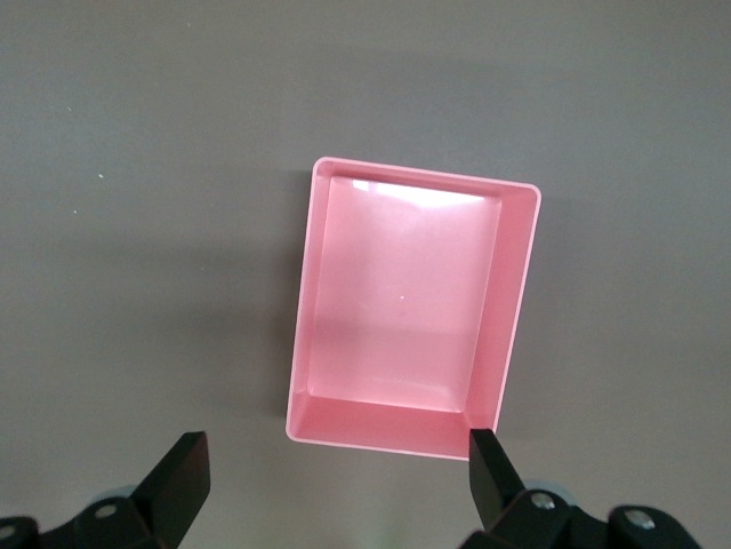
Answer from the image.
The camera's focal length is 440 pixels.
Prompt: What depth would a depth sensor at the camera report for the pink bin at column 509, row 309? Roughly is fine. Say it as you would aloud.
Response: twenty inches

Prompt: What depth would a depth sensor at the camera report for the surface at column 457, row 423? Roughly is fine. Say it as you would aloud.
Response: twenty-three inches

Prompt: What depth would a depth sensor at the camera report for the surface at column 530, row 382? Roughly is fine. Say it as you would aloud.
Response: twenty-four inches

